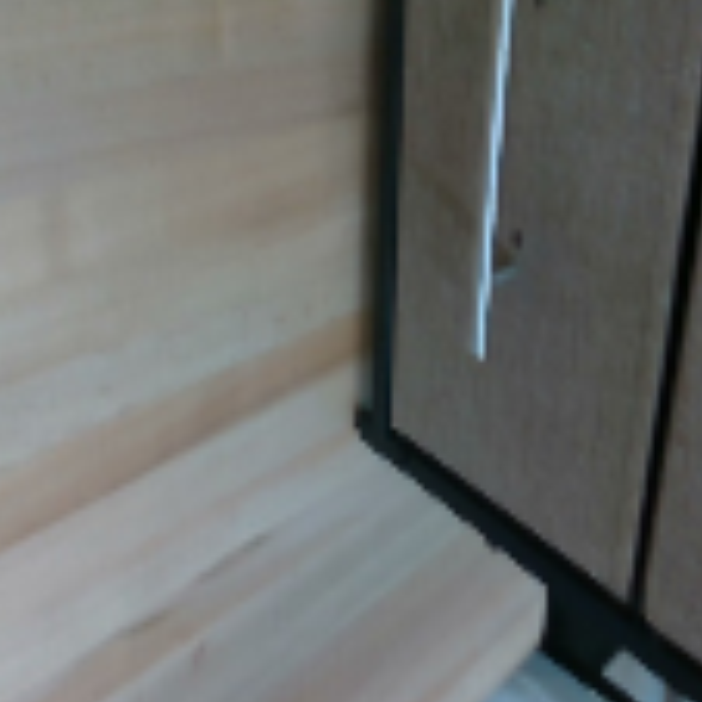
What's farther from the viewpoint: point (357, 344) or point (500, 506)?
Point (357, 344).

